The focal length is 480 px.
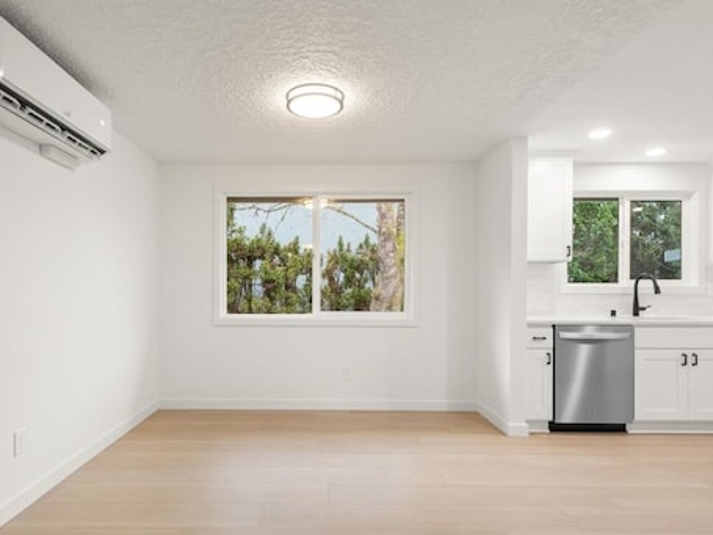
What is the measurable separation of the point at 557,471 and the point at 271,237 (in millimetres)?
3133

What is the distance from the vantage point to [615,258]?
486 cm

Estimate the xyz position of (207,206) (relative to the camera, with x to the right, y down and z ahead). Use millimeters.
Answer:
(-1452, -589, 4591)

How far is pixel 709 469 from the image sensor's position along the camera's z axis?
325cm

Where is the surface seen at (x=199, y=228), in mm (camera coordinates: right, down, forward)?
(-1526, -376, 4574)

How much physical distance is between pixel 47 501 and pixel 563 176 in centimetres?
445

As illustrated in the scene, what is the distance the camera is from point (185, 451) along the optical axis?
130 inches

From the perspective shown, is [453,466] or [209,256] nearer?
[453,466]

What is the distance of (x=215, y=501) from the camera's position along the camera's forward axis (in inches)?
98.4

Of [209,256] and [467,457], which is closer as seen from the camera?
[467,457]

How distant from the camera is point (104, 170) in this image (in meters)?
3.37

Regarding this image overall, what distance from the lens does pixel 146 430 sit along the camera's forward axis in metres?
3.75

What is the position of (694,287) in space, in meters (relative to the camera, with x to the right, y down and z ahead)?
(3.20, 0.20, 4.80)

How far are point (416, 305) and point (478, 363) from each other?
0.79m

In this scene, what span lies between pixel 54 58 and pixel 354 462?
2.93 metres

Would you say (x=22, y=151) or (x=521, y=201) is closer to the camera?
(x=22, y=151)

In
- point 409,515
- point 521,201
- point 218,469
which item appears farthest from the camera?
point 521,201

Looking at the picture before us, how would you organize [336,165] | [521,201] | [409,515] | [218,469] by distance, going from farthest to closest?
[336,165]
[521,201]
[218,469]
[409,515]

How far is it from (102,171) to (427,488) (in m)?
3.02

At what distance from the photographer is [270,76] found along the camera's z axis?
2674 mm

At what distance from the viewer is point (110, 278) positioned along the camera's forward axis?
11.4 ft

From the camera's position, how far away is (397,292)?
479 cm

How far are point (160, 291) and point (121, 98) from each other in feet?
6.72
